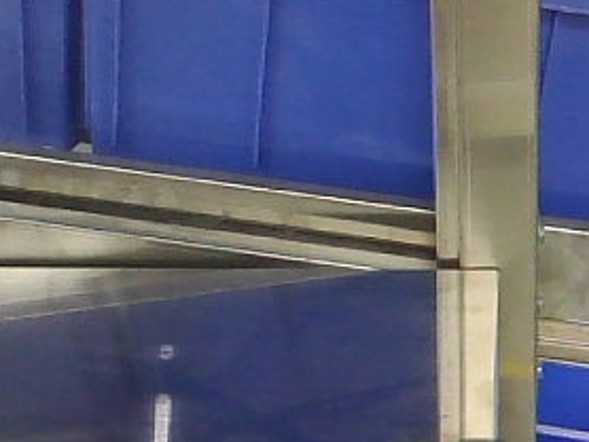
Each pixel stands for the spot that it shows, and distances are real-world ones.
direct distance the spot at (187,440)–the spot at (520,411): 273 mm
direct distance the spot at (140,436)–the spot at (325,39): 330 mm
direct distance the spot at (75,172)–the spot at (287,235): 146 mm
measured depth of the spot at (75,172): 727 mm
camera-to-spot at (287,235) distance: 710 mm
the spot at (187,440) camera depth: 474 mm
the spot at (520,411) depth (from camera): 666 mm
